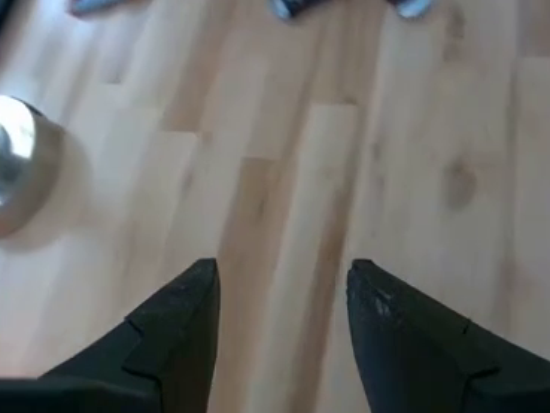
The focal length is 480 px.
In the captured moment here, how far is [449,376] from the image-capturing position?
65mm

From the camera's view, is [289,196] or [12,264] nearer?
[289,196]

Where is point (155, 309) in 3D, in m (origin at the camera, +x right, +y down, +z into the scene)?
(-0.019, 0.016, 0.077)

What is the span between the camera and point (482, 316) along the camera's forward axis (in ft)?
0.93

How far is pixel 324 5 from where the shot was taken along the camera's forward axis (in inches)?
15.75

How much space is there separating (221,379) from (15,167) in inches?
9.49

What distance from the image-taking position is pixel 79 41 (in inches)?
18.44

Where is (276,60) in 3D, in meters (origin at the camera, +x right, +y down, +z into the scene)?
(0.000, -0.119, 0.392)

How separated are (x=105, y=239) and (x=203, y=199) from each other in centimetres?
8.7

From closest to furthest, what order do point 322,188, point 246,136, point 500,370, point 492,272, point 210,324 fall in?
point 500,370 → point 210,324 → point 492,272 → point 322,188 → point 246,136

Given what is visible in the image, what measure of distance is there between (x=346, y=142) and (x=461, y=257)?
0.11 metres

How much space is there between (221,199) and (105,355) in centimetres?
29.6

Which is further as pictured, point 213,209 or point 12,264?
point 12,264

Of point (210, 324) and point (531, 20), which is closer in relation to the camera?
point (210, 324)

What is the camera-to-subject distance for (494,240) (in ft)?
0.98

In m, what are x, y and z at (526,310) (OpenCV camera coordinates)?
(0.140, 0.058, 0.279)

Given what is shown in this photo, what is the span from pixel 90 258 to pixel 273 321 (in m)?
0.16

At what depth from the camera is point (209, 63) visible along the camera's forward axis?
1.348 feet

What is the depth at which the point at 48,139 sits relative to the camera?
1.346 ft

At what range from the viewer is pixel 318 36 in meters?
0.39

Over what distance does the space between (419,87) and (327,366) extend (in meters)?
0.20

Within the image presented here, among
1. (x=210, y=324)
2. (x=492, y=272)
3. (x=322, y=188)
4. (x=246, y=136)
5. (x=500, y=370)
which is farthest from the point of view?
(x=246, y=136)

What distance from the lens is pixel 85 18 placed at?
47.9cm
